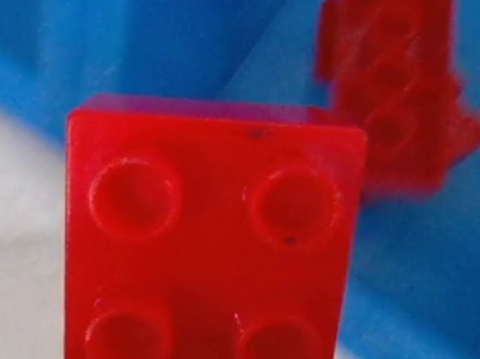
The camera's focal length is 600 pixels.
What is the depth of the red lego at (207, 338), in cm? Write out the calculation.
Real size ≈ 3.2 cm
Edge pixels: (66, 336), (335, 341)
Apparent size = √((335 − 66)² + (341 − 336)²) = 269 px
Depth = focal length × real size / apparent size = 600 × 3.2 / 269 = 7.1 cm
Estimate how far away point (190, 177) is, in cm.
6.6
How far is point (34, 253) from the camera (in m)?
0.233
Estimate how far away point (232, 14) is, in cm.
18.8
